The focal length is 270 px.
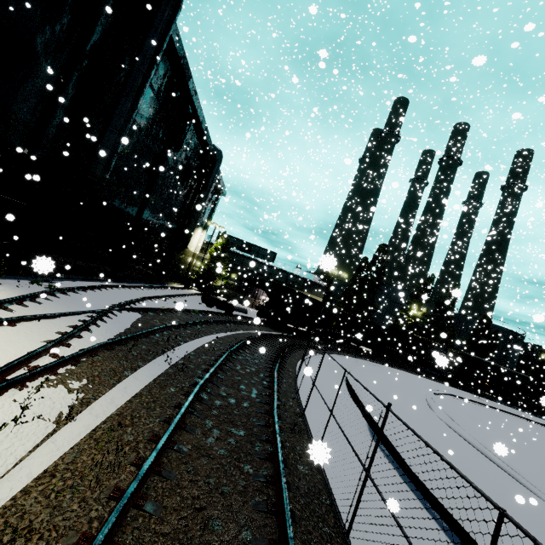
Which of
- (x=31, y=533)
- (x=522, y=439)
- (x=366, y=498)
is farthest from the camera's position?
(x=522, y=439)

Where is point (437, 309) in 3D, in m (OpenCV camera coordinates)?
(26.89, 6.04, 44.47)

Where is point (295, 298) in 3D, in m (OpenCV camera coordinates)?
(2.33, 2.69, 28.19)

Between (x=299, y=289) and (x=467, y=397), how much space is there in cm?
2521

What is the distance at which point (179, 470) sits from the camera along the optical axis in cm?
418

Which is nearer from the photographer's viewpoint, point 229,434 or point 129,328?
point 229,434

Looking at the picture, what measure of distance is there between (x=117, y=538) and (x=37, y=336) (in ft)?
18.6

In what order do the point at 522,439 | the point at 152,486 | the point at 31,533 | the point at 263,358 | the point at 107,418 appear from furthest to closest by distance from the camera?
the point at 522,439
the point at 263,358
the point at 107,418
the point at 152,486
the point at 31,533

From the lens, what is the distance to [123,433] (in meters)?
4.61

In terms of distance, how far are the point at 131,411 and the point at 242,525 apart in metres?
2.97

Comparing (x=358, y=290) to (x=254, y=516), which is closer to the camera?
(x=254, y=516)

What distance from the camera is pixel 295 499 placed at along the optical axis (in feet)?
14.6

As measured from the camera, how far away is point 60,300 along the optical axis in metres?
10.1

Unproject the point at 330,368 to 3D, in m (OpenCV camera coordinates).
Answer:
(4.08, 6.71, 19.08)

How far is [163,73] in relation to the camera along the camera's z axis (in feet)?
58.6

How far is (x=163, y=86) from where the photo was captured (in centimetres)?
1838

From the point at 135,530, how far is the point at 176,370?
5.21m

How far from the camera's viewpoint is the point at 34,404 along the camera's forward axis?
442 centimetres

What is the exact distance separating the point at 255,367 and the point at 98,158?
39.0 ft

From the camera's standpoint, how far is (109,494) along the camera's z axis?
3330mm

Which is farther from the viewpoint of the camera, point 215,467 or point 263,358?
point 263,358

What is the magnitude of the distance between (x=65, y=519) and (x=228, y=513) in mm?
1928

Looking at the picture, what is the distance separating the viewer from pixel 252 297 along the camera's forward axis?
1826 inches
